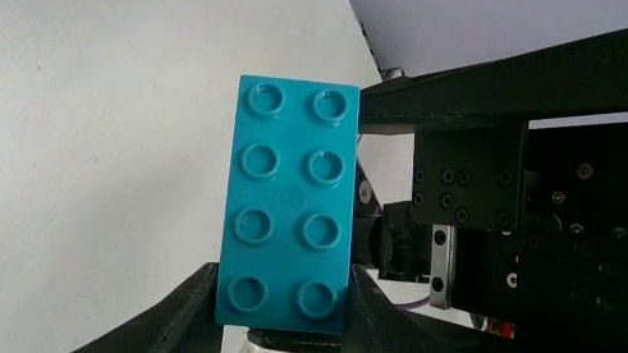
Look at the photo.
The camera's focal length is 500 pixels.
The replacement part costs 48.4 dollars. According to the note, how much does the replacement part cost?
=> 48.4 dollars
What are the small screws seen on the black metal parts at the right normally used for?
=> They are used to fasten parts together.
What is the depth value of the teal brick at (287, 205), in centimetres?
=> 12.9 centimeters
What does the teal brick at (287, 205) measure across, in centimetres?
=> 3.3 centimeters
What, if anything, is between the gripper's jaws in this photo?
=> A teal toy building brick with eight round studs is between the jaws.
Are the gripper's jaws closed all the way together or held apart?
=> The jaws are held apart.
